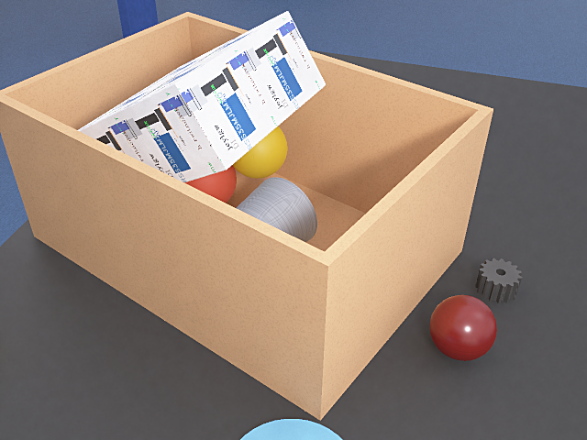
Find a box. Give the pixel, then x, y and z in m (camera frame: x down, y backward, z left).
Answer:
[215,104], at (-0.093, -0.516, 0.063)

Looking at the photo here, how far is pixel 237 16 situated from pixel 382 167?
2631 millimetres

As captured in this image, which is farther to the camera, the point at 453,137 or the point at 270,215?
the point at 270,215

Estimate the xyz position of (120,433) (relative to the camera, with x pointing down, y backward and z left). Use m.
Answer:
(0.169, -0.512, 0.137)

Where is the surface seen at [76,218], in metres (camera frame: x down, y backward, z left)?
(-0.001, -0.610, 0.205)

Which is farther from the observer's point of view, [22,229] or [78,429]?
[22,229]

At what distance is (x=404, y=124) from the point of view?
24.94 inches

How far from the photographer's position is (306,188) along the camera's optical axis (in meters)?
0.765

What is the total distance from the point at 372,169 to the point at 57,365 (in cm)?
36.5

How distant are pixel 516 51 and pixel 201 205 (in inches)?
105.03

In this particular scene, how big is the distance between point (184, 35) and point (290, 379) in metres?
0.434

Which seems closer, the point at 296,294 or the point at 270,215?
the point at 296,294

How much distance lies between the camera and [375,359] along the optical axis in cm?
57.0

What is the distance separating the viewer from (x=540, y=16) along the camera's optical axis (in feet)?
10.298

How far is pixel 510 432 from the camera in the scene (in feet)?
1.686

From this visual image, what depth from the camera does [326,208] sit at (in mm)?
735

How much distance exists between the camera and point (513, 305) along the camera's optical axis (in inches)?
24.48

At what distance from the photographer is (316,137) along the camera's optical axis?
0.715 metres
